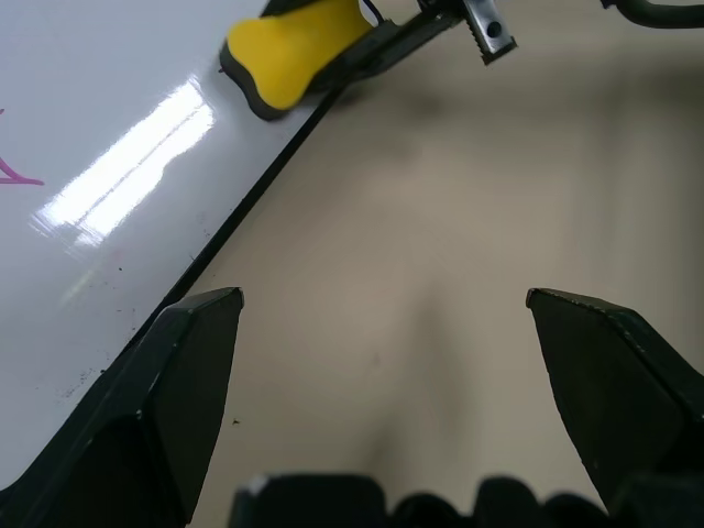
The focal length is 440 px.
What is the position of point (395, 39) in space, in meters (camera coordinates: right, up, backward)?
(0.019, 0.099, -0.188)

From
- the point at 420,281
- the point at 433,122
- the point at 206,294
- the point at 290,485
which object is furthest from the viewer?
the point at 433,122

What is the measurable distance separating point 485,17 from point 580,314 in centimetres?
14.3

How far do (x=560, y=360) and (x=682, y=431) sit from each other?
31 mm

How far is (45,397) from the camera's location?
0.416 ft

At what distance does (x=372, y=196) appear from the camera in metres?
0.200

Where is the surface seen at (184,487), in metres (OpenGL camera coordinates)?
(-0.026, -0.035, -0.067)

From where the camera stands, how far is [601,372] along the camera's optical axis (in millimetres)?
75

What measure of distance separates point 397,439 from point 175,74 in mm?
162

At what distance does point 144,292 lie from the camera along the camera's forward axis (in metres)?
0.150

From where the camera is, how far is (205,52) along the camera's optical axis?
0.184 meters

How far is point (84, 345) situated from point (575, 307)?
0.140 meters

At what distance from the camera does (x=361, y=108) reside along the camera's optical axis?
233 mm

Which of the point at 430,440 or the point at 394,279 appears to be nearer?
the point at 430,440

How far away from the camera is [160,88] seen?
16.9 centimetres

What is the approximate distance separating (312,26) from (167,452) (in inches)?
7.33

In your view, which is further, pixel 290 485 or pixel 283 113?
pixel 283 113

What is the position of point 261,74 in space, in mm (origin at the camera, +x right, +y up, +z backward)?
(-38, 80, -181)

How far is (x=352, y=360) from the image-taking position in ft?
0.494

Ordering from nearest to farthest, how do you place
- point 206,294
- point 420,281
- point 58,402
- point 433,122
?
point 206,294
point 58,402
point 420,281
point 433,122

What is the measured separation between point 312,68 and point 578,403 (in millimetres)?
172

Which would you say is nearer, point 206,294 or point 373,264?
point 206,294

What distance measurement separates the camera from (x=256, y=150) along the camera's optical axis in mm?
189
